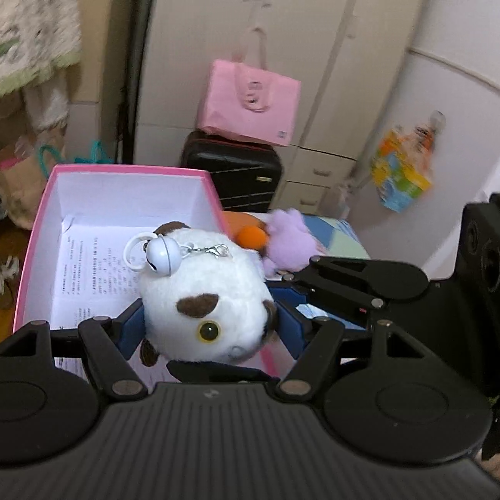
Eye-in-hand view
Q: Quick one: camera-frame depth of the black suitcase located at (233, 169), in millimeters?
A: I'd say 945 mm.
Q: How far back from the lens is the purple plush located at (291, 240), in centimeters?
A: The purple plush located at (291, 240) sits about 40.6 cm away.
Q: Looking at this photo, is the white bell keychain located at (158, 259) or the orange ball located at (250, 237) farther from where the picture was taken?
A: The orange ball sits farther back.
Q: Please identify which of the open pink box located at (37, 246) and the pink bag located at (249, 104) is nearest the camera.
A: The open pink box is closer.
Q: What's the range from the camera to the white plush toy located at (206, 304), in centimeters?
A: Approximately 12.7 cm.
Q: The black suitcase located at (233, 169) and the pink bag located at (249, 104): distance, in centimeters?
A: Close to 23.2 cm.
